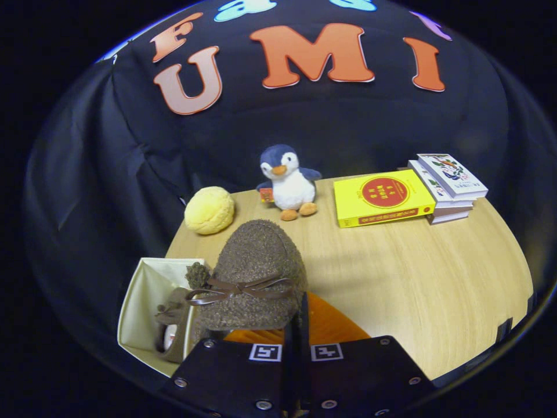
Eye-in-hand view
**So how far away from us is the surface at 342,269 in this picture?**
38.8 cm

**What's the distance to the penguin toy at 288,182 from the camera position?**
51.1 cm

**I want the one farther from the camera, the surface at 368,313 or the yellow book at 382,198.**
The yellow book at 382,198

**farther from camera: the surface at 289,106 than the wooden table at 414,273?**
Yes

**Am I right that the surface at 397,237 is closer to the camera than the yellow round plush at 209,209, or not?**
Yes

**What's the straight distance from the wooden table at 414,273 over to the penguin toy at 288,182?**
41.3 cm

